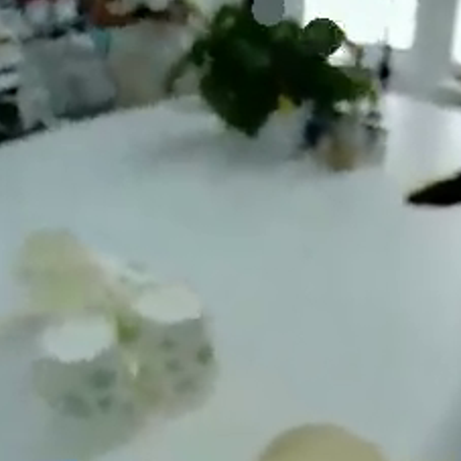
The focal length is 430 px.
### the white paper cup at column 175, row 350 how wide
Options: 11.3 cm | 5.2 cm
5.2 cm

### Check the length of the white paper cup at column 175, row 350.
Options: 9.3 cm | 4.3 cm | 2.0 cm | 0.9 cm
9.3 cm

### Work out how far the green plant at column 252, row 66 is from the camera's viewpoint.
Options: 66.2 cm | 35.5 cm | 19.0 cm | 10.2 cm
66.2 cm

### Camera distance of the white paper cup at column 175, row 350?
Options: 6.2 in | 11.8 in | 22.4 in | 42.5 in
11.8 in

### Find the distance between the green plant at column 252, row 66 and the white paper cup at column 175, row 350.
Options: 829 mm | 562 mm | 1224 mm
562 mm

